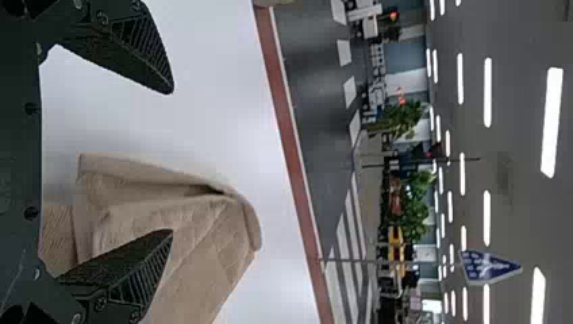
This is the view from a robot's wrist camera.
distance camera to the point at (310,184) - 356 centimetres.
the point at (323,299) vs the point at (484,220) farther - The point at (484,220).
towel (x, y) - (196,236)
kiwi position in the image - Kiwi not visible.
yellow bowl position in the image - Not in this picture.
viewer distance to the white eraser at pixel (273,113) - Not in view.
